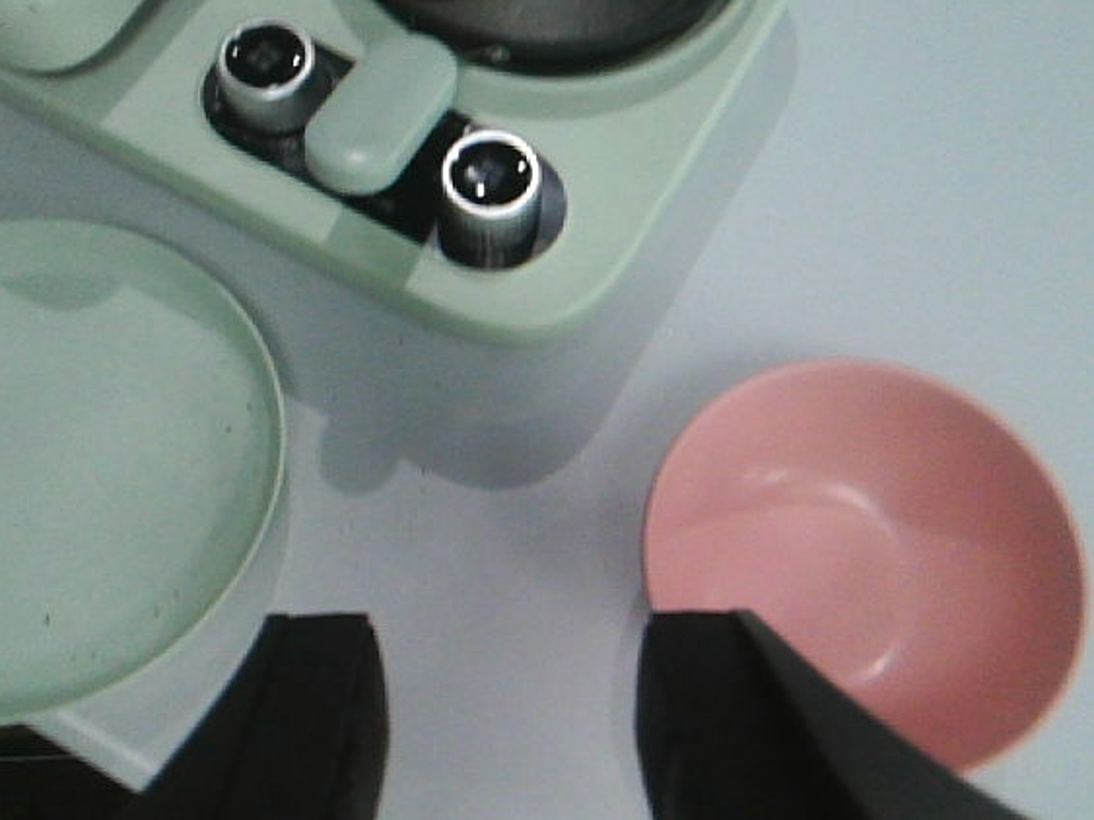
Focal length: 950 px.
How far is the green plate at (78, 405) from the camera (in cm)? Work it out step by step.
Physical size ≈ 17.2 cm
Edges: (78, 224), (78, 696)
Size in the image = 696 - 224 = 472 px
Depth = focal length · physical size / size in the image = 950 · 17.2 / 472 = 34.6 cm
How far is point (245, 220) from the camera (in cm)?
33.8
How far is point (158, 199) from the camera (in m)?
0.388
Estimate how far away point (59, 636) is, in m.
0.334
